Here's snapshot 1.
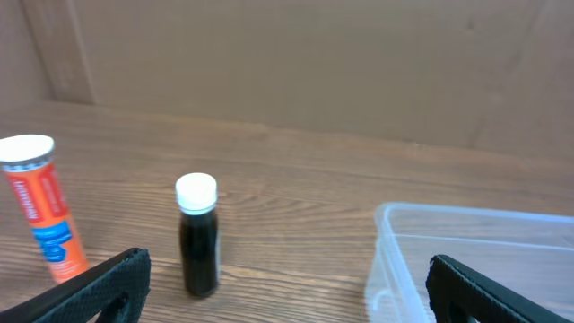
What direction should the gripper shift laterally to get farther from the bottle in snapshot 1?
right
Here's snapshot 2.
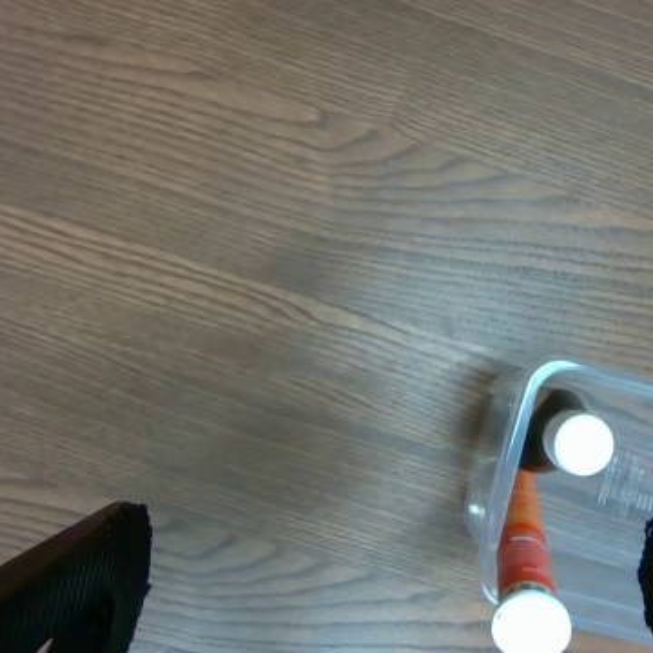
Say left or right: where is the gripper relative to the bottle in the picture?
left
